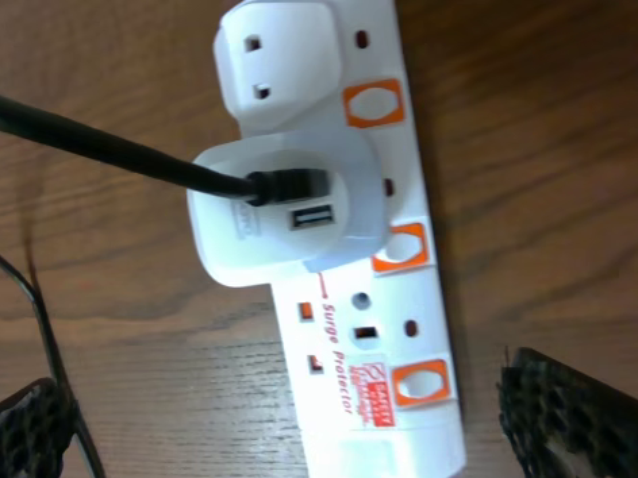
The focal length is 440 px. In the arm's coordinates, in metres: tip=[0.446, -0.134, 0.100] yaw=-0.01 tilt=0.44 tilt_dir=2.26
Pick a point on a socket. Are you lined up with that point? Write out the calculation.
Socket: pixel (361, 336)
Going straight down, the gripper lands at: (331, 310)
Error right in the image ~ 0.012 m
Error up in the image ~ -0.011 m
Image right, in the arm's axes = (cos(yaw), sin(yaw)) = (cos(-0.01), sin(-0.01)) = (1.000, -0.010)
Image up, in the arm's axes = (-sin(yaw), cos(yaw)) = (0.010, 1.000)
Move = error right * image right + error up * image up = 0.012 * (1.000, -0.010) + (-0.011) * (0.010, 1.000) = (0.012, -0.011) m
New position = tip + move = (0.446, -0.134) + (0.012, -0.011) = (0.458, -0.145) m
Distance to move = sqrt(0.012**2 + (-0.011)**2) = 0.016 m
Lined up (within 0.02 m)? 0.016 < 0.02, so yes
